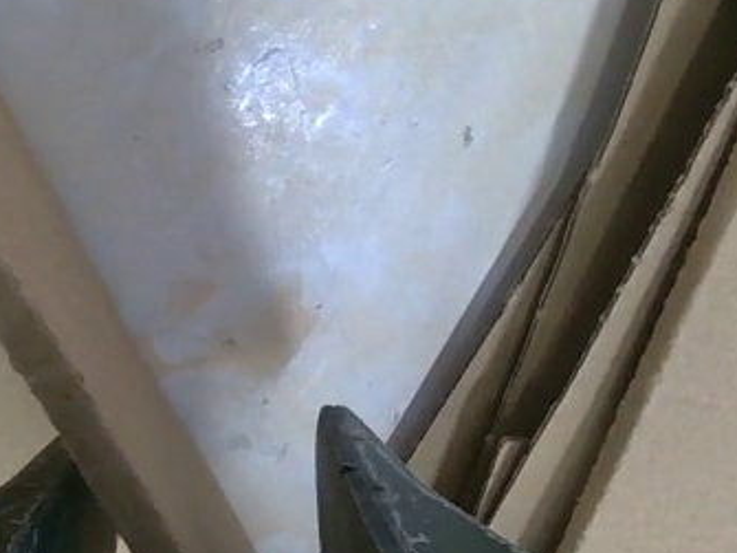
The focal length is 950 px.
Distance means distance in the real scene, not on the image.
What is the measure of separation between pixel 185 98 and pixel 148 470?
61 mm

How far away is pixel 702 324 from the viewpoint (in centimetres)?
14.7

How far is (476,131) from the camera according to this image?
16.0 cm

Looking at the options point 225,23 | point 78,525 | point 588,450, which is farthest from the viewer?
point 588,450

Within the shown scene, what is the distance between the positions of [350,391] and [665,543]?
5.8cm

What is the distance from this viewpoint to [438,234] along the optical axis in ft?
0.545

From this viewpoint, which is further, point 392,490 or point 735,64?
point 735,64

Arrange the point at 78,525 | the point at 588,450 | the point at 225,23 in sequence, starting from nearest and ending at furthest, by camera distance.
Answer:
the point at 78,525 → the point at 225,23 → the point at 588,450

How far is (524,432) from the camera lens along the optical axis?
16.8 centimetres

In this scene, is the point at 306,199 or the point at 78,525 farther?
the point at 306,199

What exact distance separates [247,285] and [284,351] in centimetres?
1.5

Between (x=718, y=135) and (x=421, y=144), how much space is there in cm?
4.4

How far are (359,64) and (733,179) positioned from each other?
0.185 feet

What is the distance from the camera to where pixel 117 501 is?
10.1 cm

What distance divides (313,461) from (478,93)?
0.073 meters

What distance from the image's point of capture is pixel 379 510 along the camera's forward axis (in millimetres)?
100

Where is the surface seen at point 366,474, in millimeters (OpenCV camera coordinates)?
(-1, 23, 111)

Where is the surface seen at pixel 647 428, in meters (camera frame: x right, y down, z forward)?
(0.042, 0.023, 0.152)

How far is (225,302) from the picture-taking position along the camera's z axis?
0.522 ft

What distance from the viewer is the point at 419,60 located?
15.2cm

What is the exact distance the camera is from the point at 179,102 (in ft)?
0.470

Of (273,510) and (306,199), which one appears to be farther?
(273,510)

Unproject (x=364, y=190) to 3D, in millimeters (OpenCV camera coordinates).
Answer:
(-1, -14, 158)
